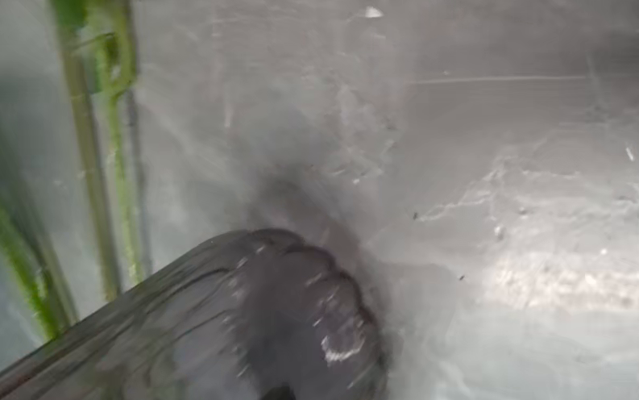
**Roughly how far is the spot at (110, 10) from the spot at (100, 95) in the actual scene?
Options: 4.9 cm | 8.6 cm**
4.9 cm

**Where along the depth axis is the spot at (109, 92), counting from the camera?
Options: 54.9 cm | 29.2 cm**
29.2 cm

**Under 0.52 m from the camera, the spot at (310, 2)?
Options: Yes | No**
Yes

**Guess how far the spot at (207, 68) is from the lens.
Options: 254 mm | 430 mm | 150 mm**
254 mm

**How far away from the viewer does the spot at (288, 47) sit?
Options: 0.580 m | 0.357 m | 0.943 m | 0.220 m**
0.220 m

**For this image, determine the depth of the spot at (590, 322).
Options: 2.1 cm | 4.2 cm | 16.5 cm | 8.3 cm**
16.5 cm

